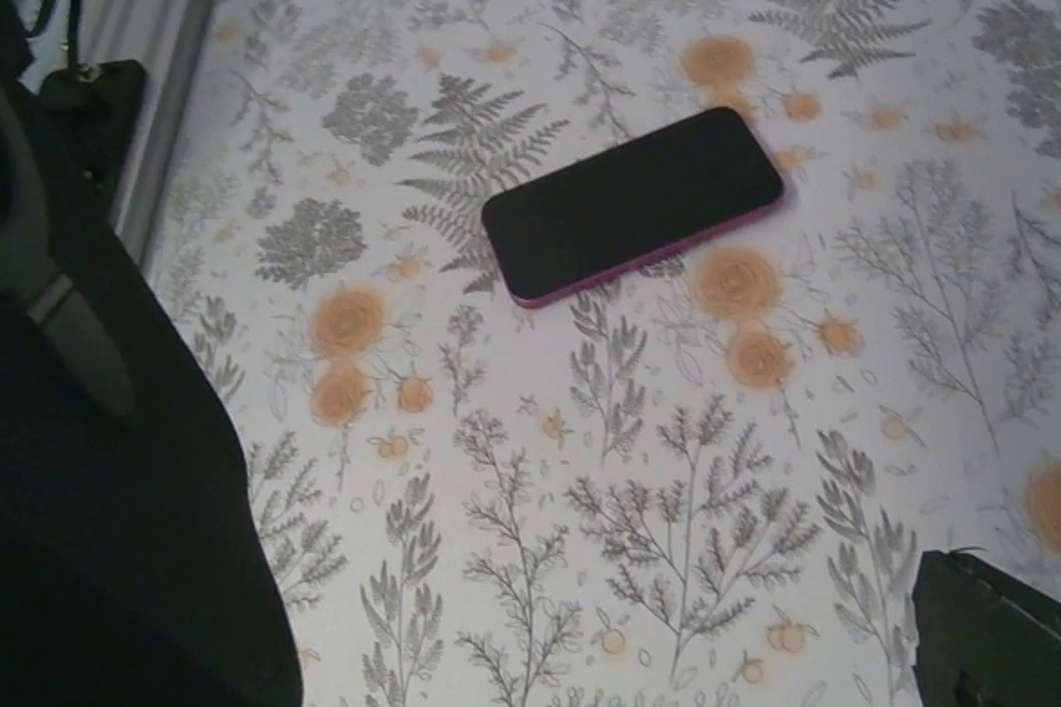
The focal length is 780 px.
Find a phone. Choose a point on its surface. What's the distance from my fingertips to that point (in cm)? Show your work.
Where the fingertips would meet: pixel (581, 608), depth ≈ 9.5 cm
Phone: pixel (687, 181), depth ≈ 39.5 cm
Forward = object depth - fingertip depth = 39.5 - 9.5 = 30.0 cm
Right of the fingertips ≈ 6.0 cm
Down from the fingertips ≈ -11.1 cm
Straight-line distance = √(forward² + right² + down²) = √(30.0² + 6.0² + (-11.1)²) = 32.5 cm
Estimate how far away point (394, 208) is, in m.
0.426
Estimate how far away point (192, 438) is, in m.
0.079
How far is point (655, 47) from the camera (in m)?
0.452
